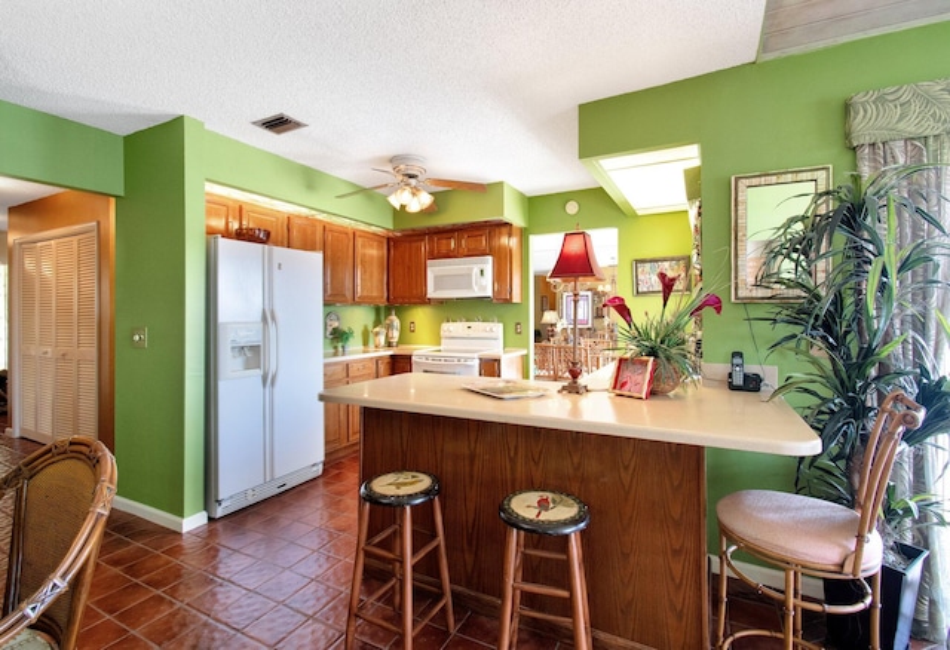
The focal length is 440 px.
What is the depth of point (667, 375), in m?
1.854
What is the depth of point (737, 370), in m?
2.142
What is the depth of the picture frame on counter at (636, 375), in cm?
188.4
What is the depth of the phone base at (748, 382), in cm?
212.1
